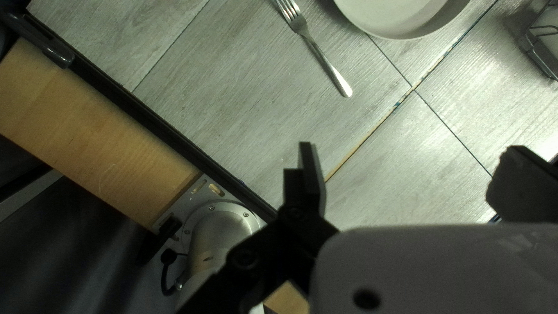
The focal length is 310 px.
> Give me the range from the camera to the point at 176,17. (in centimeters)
~42.0 cm
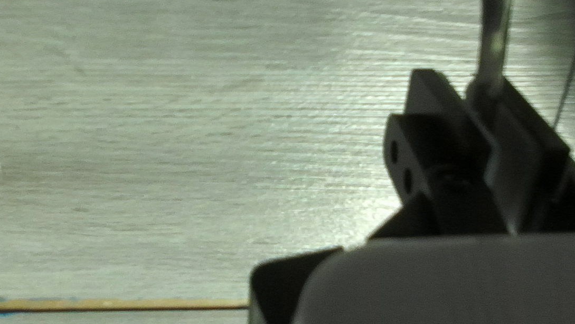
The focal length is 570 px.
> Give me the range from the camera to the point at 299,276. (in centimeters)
~10.0 cm
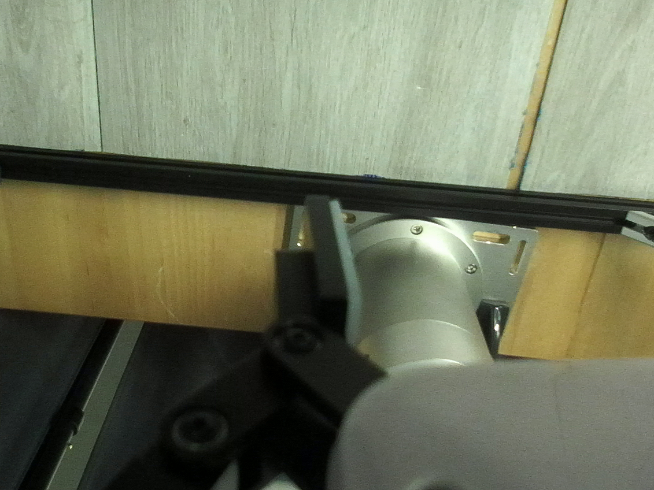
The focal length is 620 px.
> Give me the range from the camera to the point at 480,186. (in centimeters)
~47.5 cm
